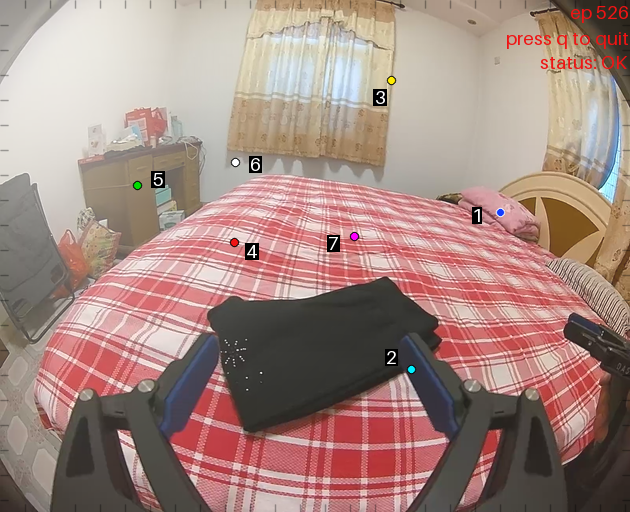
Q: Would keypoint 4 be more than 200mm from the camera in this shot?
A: Yes
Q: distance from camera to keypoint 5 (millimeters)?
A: 1244mm
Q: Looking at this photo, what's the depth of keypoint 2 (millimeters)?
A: 98mm
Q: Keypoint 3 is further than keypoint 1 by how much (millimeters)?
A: 550mm
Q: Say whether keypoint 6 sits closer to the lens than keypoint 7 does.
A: No
